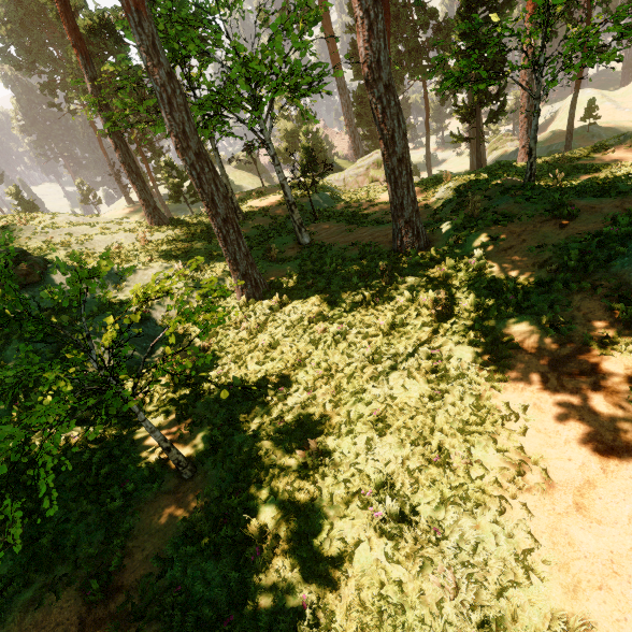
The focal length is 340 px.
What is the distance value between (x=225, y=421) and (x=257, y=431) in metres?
1.09

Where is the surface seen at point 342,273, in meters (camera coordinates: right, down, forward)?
(1.00, -1.64, 13.20)

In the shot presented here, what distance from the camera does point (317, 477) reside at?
647cm

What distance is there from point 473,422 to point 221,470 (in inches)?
202

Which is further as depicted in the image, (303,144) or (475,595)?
(303,144)

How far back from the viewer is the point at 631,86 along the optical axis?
5730 centimetres

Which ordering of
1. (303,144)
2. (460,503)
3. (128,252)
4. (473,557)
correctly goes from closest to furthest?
(473,557) < (460,503) < (128,252) < (303,144)

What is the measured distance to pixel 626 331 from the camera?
711 centimetres

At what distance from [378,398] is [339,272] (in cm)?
670

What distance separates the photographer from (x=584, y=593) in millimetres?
4236

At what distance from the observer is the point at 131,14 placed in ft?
29.5

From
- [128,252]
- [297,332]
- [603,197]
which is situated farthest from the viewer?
[128,252]

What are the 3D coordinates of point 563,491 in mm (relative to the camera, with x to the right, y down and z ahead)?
(3683, 2609, 5201)

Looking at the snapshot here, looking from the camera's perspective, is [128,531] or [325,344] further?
[325,344]

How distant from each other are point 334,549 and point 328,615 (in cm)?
87

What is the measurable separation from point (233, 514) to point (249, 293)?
329 inches

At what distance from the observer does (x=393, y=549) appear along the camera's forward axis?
5.19 meters

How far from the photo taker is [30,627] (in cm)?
562

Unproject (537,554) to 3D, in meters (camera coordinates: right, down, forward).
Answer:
(2.97, 3.18, 4.69)

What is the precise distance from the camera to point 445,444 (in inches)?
250

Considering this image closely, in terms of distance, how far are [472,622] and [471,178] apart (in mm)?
17700

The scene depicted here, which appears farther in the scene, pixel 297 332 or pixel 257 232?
pixel 257 232

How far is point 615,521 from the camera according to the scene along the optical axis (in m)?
4.69
